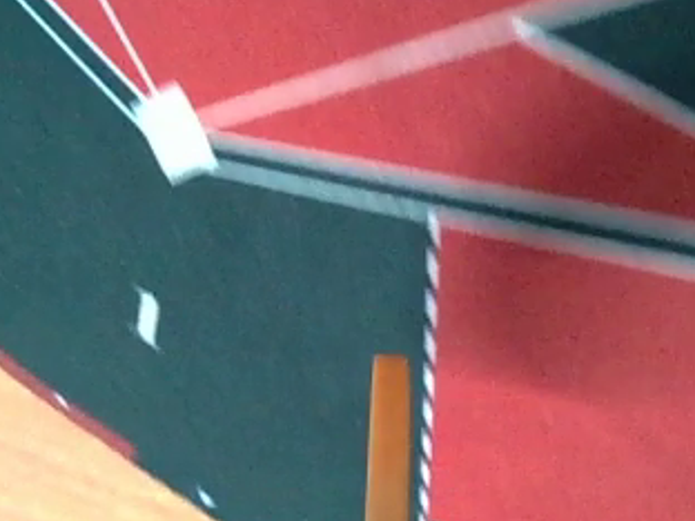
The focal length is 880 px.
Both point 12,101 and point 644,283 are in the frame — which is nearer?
point 644,283

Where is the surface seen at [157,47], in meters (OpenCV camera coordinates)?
(-0.028, -0.031, 0.130)

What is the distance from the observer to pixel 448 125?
0.367 ft

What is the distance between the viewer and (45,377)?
0.675ft

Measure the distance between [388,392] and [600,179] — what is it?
0.037 meters

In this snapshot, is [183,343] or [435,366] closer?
[435,366]

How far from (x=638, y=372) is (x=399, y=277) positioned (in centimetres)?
3.7

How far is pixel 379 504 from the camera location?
86 mm

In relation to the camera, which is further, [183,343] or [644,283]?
[183,343]

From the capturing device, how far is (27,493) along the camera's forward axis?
257 millimetres

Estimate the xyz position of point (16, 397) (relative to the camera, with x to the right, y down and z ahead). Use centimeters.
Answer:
(-8.4, 3.5, 22.2)

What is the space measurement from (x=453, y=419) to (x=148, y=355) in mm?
68

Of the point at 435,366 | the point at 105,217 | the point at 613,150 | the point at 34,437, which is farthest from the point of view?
the point at 34,437

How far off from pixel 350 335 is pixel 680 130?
65 millimetres

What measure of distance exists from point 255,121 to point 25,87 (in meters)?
0.048

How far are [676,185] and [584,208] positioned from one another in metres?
0.012

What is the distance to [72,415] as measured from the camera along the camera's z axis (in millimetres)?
209

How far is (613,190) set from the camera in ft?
0.345

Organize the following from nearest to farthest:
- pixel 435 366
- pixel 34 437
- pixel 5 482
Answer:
pixel 435 366, pixel 34 437, pixel 5 482

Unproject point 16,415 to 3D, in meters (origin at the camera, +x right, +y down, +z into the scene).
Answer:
(-0.086, 0.040, 0.229)

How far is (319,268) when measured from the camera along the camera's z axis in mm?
139

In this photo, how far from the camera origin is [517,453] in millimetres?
139

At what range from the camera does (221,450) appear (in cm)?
18.4
